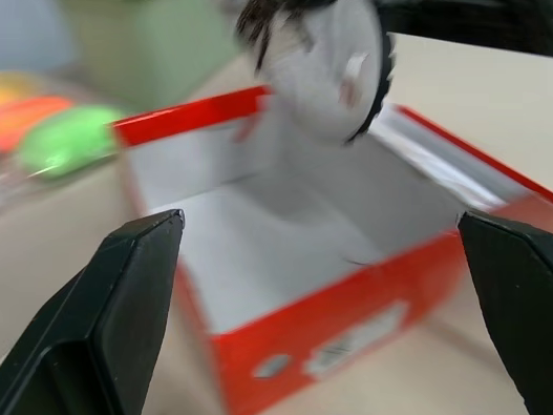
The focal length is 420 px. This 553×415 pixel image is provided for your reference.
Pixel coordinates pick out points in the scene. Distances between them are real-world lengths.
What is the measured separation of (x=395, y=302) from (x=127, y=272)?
0.176 m

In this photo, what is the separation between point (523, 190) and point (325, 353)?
13.9cm

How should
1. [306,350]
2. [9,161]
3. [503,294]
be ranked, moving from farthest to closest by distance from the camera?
[9,161] > [306,350] > [503,294]

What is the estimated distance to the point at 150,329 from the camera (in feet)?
0.257

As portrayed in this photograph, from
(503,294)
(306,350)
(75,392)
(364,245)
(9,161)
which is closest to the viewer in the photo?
(75,392)

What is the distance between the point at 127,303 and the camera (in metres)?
0.068

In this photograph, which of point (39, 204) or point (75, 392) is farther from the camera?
point (39, 204)

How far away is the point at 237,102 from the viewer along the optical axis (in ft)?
1.030

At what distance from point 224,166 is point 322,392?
19.4 centimetres

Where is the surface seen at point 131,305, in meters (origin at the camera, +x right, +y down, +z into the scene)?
(-0.024, 0.016, 0.070)

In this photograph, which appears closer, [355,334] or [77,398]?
[77,398]

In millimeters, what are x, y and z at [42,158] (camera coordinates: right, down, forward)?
(-212, -45, 378)

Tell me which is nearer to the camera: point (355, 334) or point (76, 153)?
point (355, 334)

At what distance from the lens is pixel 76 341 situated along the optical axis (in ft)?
0.190

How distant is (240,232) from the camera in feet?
1.021

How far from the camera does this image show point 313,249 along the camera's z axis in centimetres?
29.4

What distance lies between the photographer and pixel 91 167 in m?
0.398

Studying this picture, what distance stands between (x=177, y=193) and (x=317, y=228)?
12.0 centimetres

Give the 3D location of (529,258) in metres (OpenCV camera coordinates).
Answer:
(0.046, 0.009, 0.073)

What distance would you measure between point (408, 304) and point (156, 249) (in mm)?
179

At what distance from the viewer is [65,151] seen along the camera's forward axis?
1.238 feet

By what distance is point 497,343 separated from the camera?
0.084 metres

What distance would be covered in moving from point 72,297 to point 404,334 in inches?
8.72
